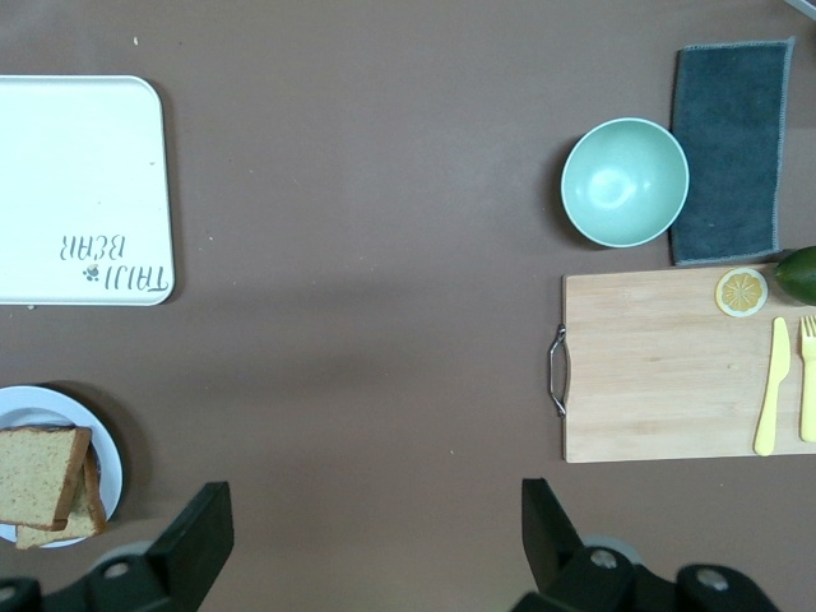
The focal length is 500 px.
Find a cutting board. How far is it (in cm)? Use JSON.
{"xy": [667, 372], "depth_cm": 58.9}
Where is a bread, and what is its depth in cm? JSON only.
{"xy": [41, 459], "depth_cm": 58.6}
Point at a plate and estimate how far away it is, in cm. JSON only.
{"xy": [23, 404], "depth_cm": 61.2}
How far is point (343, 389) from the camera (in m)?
0.62
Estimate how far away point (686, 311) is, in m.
0.58
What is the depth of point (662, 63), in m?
0.54
